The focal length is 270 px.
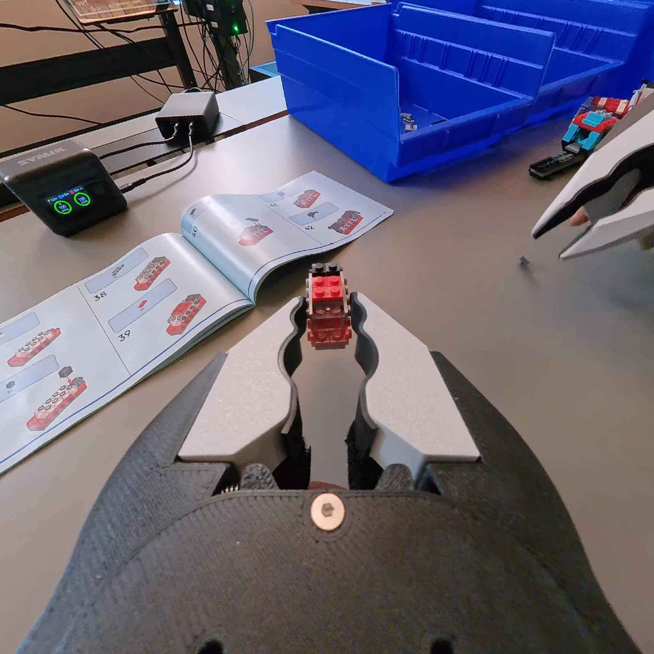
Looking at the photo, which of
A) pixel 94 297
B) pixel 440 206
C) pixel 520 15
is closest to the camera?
pixel 94 297

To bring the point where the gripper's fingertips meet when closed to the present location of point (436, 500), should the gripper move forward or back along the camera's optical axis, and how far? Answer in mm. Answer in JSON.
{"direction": "back", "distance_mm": 100}

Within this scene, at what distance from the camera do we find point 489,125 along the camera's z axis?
1.022 ft

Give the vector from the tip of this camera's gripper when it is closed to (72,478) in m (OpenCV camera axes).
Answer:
(-0.145, 0.102, 0.003)

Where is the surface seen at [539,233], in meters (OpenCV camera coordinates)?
(0.159, -0.070, 0.205)

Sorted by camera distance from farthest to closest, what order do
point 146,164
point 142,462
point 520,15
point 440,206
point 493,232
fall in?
point 520,15
point 146,164
point 440,206
point 493,232
point 142,462

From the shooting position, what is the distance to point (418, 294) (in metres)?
0.227

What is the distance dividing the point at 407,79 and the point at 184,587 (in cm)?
61.2

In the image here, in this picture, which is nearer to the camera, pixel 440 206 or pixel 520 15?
pixel 440 206

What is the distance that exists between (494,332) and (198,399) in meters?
0.206

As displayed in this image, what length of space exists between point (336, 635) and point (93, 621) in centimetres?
3.4

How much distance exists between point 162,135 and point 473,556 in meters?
0.550

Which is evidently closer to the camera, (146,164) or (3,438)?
(3,438)

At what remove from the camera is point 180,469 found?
6.1cm

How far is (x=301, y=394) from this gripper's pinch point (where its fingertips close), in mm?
69

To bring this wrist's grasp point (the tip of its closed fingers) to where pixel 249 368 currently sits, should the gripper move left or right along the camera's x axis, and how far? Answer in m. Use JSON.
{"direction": "left", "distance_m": 0.025}

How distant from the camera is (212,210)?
25.5cm

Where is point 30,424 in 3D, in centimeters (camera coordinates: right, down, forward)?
(-18.5, 6.1, 17.2)

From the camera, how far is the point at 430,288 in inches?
9.06

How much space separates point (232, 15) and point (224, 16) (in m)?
0.030

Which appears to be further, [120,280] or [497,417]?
[120,280]

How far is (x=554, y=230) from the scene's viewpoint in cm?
26.8

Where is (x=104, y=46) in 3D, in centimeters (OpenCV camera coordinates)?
(-123.8, -155.8, 152.4)

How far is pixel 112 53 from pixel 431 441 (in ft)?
7.699

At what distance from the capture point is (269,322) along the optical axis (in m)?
0.111

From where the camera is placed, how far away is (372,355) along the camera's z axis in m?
0.095

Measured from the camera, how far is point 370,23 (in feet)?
1.384
